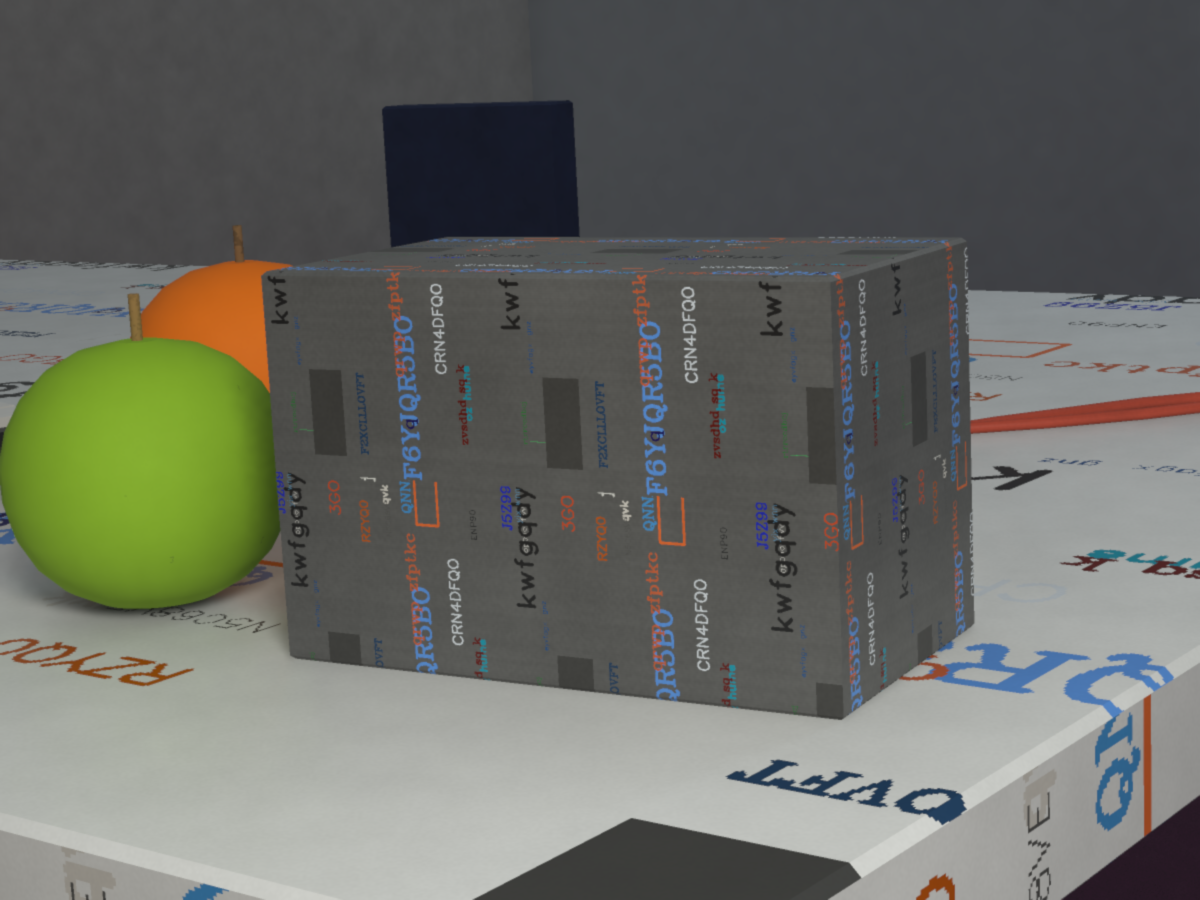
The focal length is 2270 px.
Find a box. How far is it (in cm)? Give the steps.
Pixel: (628, 462)
Edges: (277, 478), (971, 478)
Size in pixels = 971 - 277 = 694 px
True size ≈ 13.6 cm
Depth = focal length × true size / size in pixels = 2270 × 13.6 / 694 = 44.5 cm
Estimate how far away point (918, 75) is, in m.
4.717
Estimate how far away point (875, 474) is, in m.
0.403
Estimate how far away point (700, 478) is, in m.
0.401
